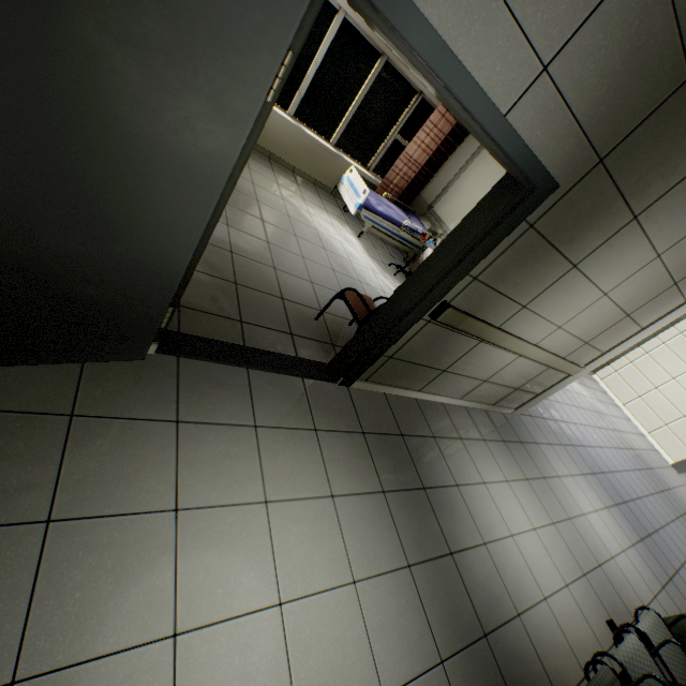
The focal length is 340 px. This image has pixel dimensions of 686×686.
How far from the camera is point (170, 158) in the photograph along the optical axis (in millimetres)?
1284

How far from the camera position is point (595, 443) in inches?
271

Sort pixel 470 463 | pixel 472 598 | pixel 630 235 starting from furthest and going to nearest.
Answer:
pixel 470 463 > pixel 630 235 > pixel 472 598

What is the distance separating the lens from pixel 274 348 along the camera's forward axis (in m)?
2.96

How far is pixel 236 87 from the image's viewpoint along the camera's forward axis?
1205 millimetres

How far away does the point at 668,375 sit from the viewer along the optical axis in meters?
10.5

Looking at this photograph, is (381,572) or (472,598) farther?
(472,598)

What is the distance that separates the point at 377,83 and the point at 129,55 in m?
6.31

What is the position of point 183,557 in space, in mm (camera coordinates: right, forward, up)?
(-751, 1619, -1014)

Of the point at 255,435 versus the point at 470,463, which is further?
the point at 470,463

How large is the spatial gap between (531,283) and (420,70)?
77.5 inches

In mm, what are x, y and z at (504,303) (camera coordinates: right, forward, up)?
(1388, 2951, 337)

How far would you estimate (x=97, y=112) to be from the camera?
1.08 metres

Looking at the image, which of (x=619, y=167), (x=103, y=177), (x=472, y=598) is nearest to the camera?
(x=103, y=177)

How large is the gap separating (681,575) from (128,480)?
7.53 metres

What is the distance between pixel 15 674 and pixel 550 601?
3604mm

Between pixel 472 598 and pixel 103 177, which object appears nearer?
pixel 103 177

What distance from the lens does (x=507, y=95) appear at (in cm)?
162

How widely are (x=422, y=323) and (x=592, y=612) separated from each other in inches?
126

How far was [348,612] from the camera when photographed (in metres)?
1.91

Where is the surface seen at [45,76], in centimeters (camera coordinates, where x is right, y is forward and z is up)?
(-83, 96, 75)

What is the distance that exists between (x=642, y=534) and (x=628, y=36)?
6.55m

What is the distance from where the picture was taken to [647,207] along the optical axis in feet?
8.26
